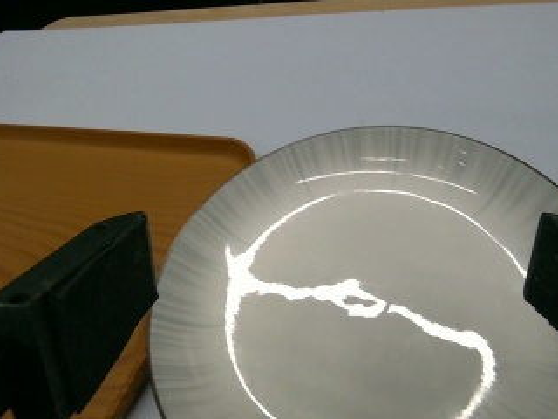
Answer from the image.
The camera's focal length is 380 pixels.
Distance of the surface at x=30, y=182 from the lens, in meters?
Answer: 0.305 m
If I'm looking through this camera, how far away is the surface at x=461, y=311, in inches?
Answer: 6.1 in
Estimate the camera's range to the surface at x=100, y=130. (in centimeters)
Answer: 31.1 cm
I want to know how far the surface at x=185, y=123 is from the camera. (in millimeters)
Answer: 317 mm
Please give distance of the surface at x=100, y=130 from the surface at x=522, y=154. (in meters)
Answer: 0.302 m
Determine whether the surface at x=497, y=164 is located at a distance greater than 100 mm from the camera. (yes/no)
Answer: Yes
